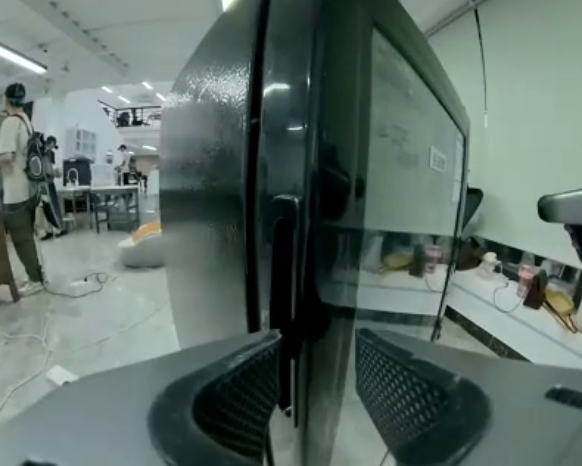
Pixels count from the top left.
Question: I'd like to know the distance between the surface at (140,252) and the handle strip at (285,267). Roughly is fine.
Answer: I'd say 2.53 m.

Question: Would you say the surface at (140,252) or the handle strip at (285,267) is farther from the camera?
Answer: That's the surface at (140,252).

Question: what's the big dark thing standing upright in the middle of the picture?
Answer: it looks like a small fridge with a shiny dark door, seen from its edge.

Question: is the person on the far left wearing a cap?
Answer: yes, a dark one

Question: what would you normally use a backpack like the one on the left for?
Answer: it's for carrying your things around on your back.

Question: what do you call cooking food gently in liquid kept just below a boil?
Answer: simmering

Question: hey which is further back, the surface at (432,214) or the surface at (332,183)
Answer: That's the surface at (432,214).

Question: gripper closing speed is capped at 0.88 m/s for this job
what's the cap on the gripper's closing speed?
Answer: 0.88 m/s

